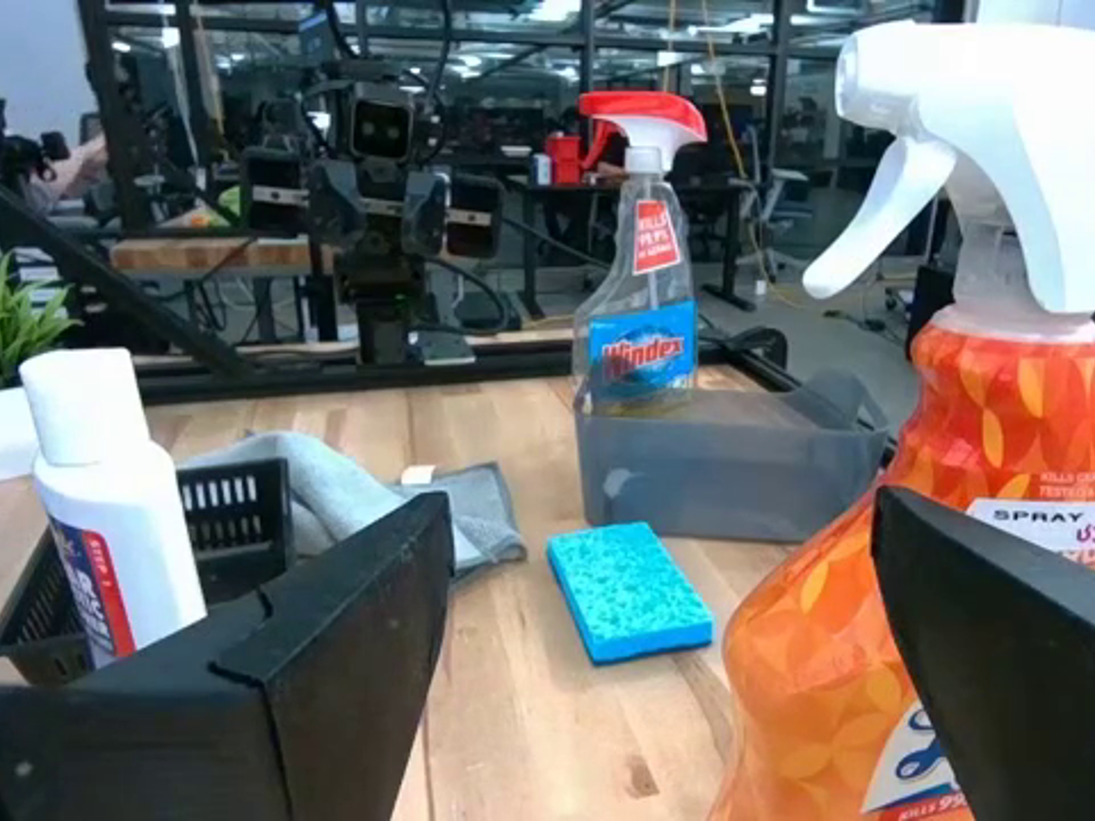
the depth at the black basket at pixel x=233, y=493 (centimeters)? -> 44.7
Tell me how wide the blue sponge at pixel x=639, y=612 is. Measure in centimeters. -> 6.5
